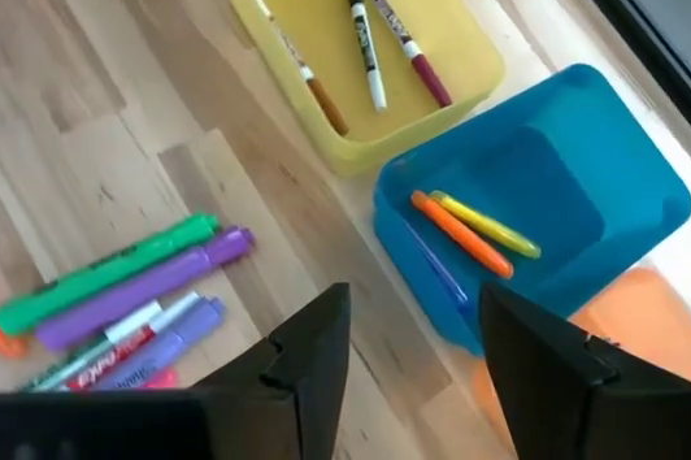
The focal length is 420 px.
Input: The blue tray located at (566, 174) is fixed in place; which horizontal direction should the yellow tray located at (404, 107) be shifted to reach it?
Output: Right
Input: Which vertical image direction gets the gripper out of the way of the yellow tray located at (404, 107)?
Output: Down
